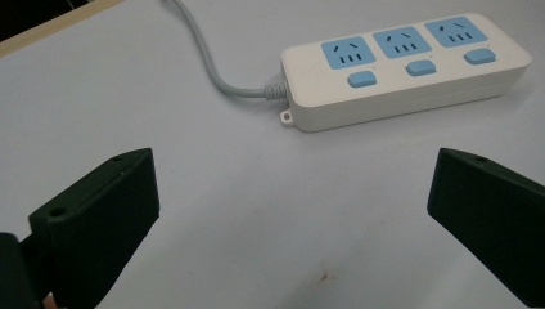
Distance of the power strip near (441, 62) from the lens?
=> 19.5 centimeters
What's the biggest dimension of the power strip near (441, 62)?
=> 16.7 centimeters
